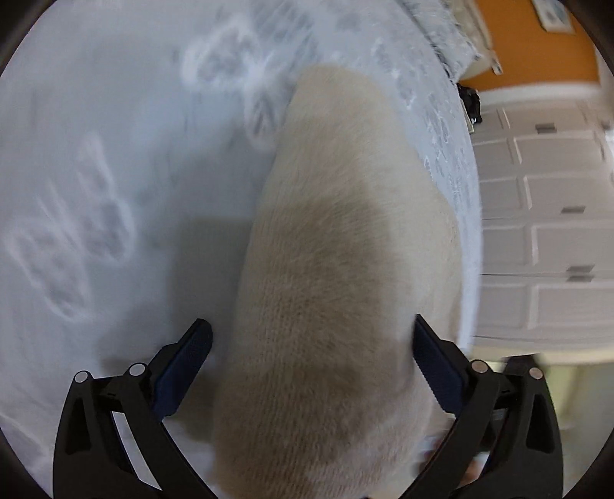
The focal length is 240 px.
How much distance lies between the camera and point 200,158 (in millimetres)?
99

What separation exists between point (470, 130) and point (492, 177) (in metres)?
0.520

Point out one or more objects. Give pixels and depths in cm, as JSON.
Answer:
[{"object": "bedspread", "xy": [114, 153], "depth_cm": 6.7}]

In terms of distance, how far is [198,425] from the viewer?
9.2cm

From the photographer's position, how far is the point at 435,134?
0.377 metres

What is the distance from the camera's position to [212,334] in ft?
0.337

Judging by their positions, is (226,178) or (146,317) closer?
(146,317)

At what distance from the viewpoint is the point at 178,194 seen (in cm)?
9.4

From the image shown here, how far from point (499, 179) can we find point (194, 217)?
2055mm

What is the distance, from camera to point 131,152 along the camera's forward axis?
7.3cm

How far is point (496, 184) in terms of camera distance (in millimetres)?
1338

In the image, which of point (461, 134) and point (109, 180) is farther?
point (461, 134)

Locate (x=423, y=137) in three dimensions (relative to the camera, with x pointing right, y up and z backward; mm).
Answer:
(188, 181, -315)

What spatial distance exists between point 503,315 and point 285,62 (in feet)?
5.501

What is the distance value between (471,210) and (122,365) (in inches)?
32.66

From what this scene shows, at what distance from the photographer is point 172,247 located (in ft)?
0.303

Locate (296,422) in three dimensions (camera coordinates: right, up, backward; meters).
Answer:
(-0.003, -0.059, -0.065)

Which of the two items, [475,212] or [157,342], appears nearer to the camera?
[157,342]
